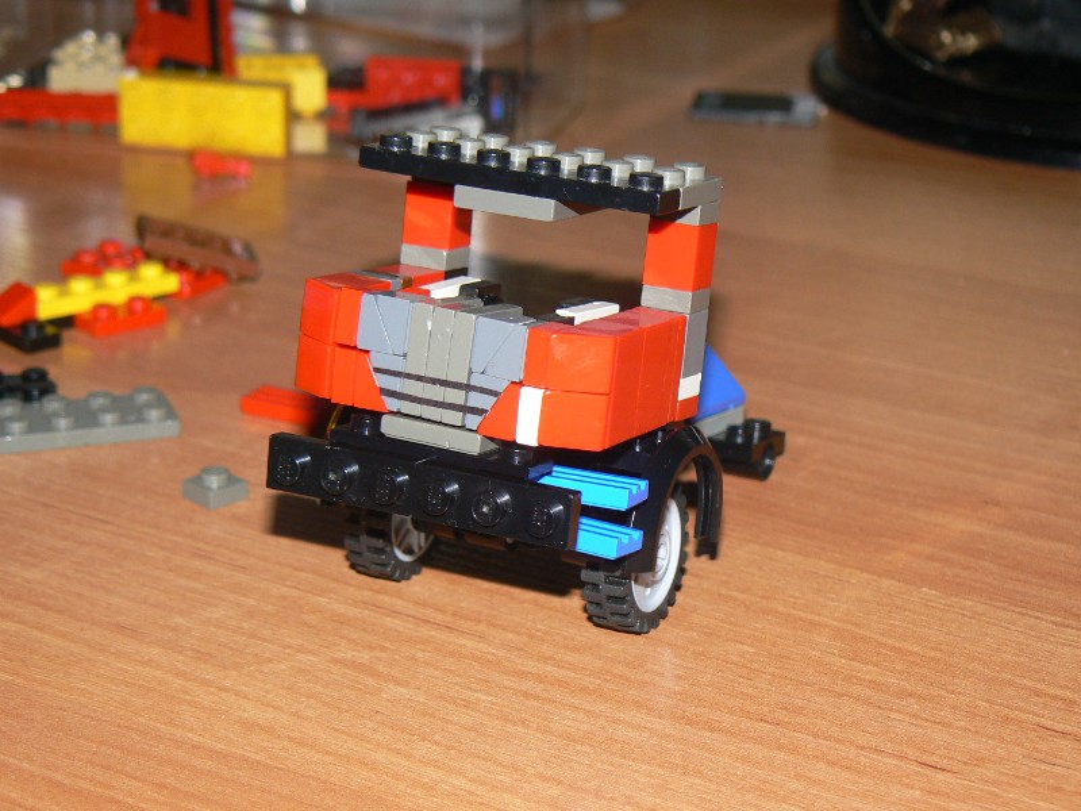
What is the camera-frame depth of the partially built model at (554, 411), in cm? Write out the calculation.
Edge pixels: (268, 441), (783, 441)
Physical size across the view ≈ 8.1 cm
Size in pixels = 783 - 268 = 515 px
Focal length ≈ 2780 px
Depth = focal length * physical size / size in pixels = 2780 * 8.1 / 515 = 43.7 cm
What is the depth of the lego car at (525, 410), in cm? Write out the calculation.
Edge pixels: (270, 439), (783, 439)
Physical size across the view ≈ 8.0 cm
Size in pixels = 783 - 270 = 513 px
Depth = focal length * physical size / size in pixels = 2780 * 8.0 / 513 = 43.4 cm
